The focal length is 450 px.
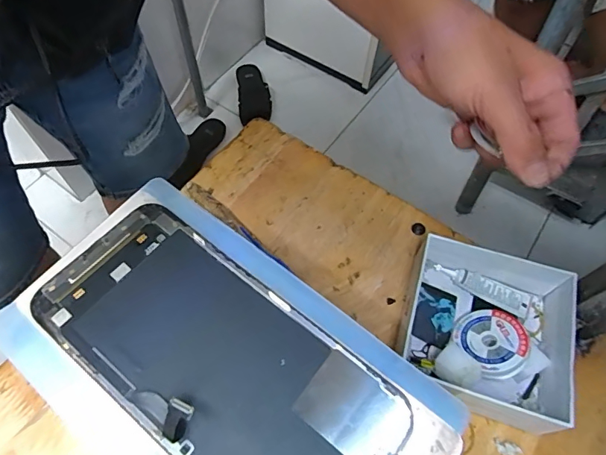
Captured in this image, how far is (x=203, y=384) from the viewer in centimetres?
18.6

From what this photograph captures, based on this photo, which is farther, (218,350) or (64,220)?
(64,220)

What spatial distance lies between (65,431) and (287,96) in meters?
1.288

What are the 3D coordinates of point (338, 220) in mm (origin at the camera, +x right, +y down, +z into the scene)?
(29, -6, 378)

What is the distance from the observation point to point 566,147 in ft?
0.933

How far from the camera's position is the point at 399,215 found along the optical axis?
14.94 inches

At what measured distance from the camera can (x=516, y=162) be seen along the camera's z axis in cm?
27.4

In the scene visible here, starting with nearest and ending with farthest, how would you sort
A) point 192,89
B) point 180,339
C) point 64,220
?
point 180,339, point 64,220, point 192,89

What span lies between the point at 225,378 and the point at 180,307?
39 millimetres

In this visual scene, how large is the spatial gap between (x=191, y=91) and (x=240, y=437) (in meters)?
1.235

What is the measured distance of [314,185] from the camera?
395 millimetres

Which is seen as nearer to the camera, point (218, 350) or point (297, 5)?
point (218, 350)

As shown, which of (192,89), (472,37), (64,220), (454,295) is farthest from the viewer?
(192,89)

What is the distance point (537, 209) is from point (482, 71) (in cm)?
108.0

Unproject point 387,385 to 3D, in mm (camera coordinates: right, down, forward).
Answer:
(35, 65, 189)

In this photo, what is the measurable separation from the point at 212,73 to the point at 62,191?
587 millimetres

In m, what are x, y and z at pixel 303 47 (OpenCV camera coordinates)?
(-0.001, -0.565, 1.385)

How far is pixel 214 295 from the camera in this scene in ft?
0.672

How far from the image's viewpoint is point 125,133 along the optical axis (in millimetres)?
610

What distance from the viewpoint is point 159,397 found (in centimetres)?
18.0

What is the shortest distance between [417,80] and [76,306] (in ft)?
0.824

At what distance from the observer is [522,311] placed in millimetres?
339

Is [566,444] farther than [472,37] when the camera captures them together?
Yes
